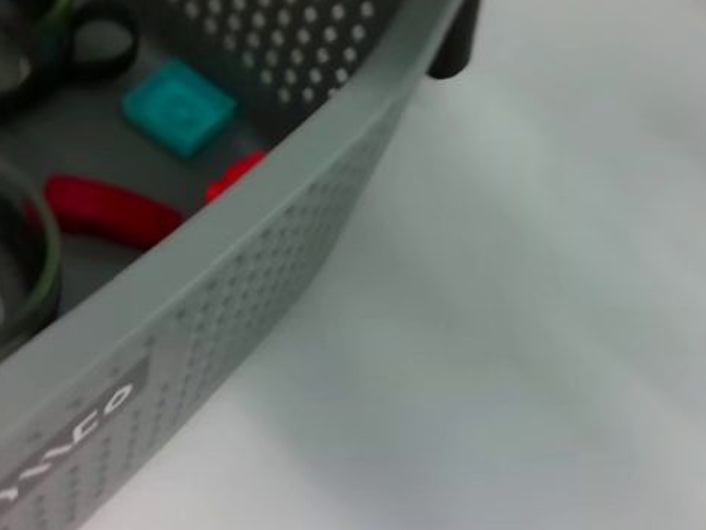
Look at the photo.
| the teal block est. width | 0.034 metres |
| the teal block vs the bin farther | the teal block |
